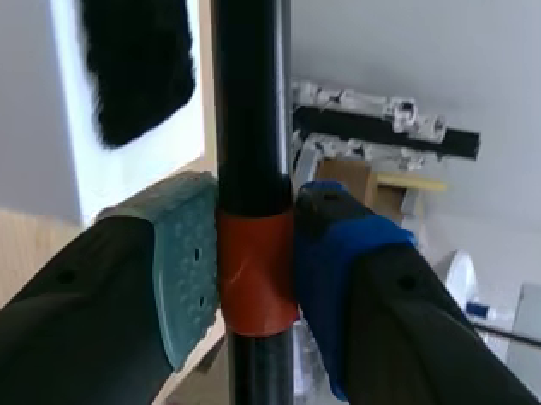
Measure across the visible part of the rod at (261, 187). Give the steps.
Physical span ~ 1.3 cm
Opposite edges: (220, 188), (292, 187)
Apparent span = sqrt((292 - 220)**2 + (188 - 187)**2) = 72 px
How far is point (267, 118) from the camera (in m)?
0.11
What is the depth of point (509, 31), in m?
1.76
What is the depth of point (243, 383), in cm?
12.5
